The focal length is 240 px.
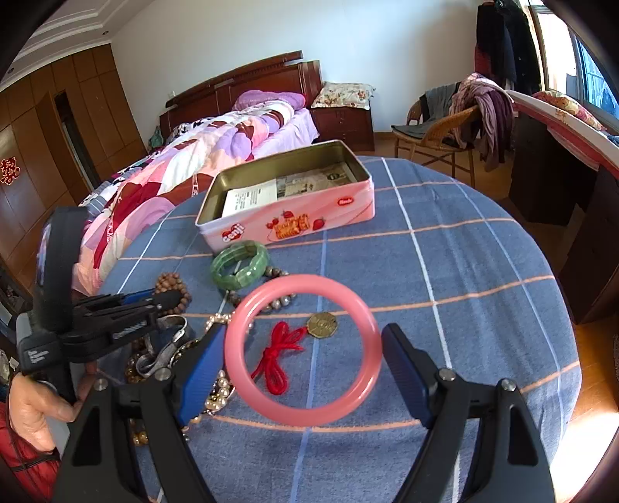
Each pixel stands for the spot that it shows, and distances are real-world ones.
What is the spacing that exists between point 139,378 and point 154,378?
141 millimetres

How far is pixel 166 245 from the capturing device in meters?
0.31

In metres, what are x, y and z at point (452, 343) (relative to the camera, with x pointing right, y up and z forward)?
(0.104, -0.055, 0.133)

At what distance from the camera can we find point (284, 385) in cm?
14.3

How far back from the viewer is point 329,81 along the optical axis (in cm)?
180.0

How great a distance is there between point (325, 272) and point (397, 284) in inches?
2.53

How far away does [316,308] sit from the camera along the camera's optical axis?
0.19 meters

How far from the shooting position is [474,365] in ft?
0.38

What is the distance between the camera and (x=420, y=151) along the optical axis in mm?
1175

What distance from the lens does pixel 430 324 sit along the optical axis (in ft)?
0.50

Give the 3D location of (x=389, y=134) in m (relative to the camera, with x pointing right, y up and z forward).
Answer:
(0.893, 1.330, 2.048)

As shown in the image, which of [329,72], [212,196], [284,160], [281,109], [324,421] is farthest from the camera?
[329,72]

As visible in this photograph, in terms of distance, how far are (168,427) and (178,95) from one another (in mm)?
3242

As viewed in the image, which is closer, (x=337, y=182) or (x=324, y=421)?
(x=324, y=421)

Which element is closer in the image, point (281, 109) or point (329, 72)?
point (281, 109)

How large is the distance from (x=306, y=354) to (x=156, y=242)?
295 millimetres

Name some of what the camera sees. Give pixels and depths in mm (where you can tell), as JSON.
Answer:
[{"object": "red cord", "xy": [270, 353]}, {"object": "chair", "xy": [437, 135], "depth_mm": 826}, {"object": "open pink tin", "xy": [294, 220], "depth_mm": 243}, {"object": "brass coin", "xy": [322, 325], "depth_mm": 175}, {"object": "green stone bracelet", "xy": [220, 271]}, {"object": "pink bangle", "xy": [305, 280]}]

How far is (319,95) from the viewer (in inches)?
68.41
